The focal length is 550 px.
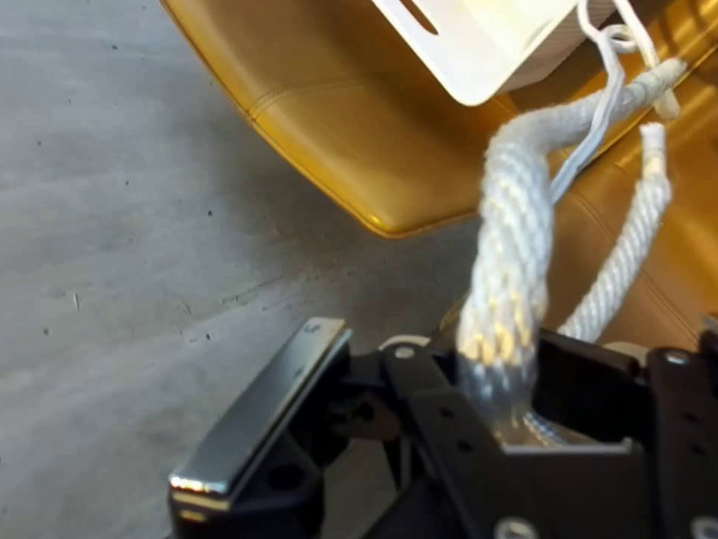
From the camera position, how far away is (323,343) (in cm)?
13.1

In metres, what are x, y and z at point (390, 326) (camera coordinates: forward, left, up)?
(0.709, -0.041, -0.074)

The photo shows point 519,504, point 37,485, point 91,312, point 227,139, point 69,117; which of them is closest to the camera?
point 519,504

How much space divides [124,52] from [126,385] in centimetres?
41.4

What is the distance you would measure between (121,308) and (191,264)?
0.296ft

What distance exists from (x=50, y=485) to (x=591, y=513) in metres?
0.44

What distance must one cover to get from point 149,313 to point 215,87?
0.35 meters

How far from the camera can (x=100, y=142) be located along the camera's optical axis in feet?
1.93

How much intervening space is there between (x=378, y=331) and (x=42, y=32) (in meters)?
0.50

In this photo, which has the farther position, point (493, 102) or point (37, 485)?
point (493, 102)

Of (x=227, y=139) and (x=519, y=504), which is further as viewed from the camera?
(x=227, y=139)

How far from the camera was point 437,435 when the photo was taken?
0.09m

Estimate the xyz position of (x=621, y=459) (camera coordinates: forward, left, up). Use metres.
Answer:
(0.091, -0.044, -0.032)

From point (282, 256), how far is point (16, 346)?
29.0 cm

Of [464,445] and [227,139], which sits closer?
[464,445]

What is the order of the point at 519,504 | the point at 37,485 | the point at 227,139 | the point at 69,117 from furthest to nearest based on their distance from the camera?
the point at 227,139
the point at 69,117
the point at 37,485
the point at 519,504

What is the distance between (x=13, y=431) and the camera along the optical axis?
1.360ft

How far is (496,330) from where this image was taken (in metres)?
0.14

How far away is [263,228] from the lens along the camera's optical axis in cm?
66.6

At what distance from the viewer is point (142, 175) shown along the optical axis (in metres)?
0.60

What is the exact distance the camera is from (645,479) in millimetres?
85

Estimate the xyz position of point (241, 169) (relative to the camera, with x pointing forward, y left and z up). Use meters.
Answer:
(0.690, 0.146, 0.124)

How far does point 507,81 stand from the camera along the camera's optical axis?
0.47 metres
